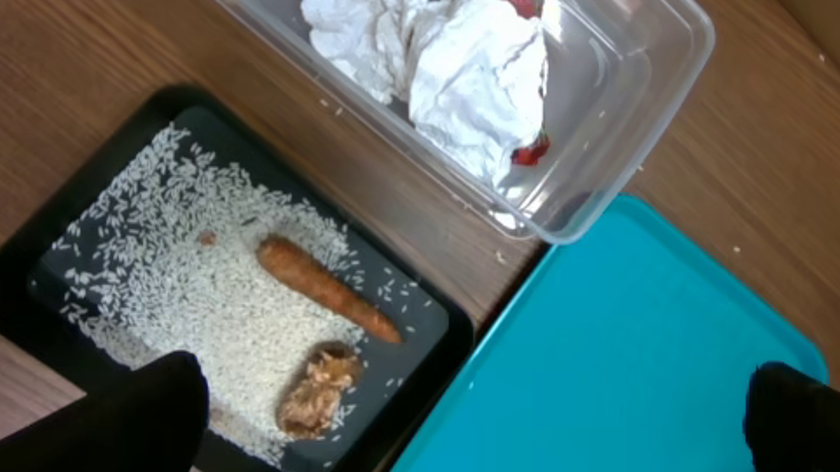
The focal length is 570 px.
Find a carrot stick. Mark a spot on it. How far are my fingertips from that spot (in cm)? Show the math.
Where the fingertips would meet: at (473, 385), depth ≈ 9.5 cm
Carrot stick: at (289, 263), depth ≈ 38.4 cm
Forward = object depth − fingertip depth = 38.4 − 9.5 = 28.9 cm
Right of the fingertips ≈ -12.8 cm
Down from the fingertips ≈ 2.0 cm
Total distance = √(forward² + right² + down²) = √(28.9² + (-12.8)² + 2.0²) = 31.7 cm
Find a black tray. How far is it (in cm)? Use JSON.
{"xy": [16, 285], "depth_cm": 36.2}
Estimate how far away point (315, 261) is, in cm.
40.0
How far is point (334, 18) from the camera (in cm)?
39.6
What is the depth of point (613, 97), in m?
0.462
